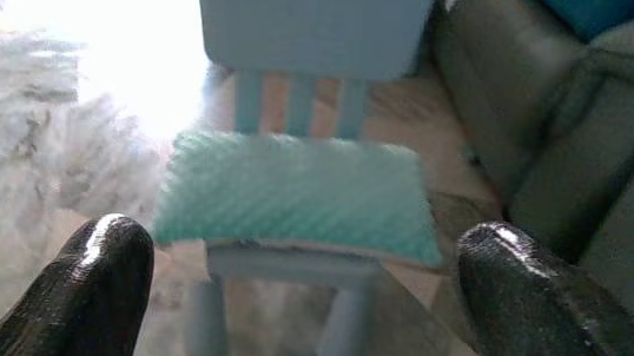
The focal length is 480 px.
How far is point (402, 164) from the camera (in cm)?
80.7
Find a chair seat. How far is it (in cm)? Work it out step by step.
Position in the image: (277, 188)
Edges: (164, 184), (428, 206)
Apparent size = √((428 - 164)² + (206 - 184)²) = 265 px
True size ≈ 41.5 cm
Depth = focal length · true size / apparent size = 480 · 41.5 / 265 = 75.2 cm
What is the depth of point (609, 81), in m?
0.858
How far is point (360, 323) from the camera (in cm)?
83.6
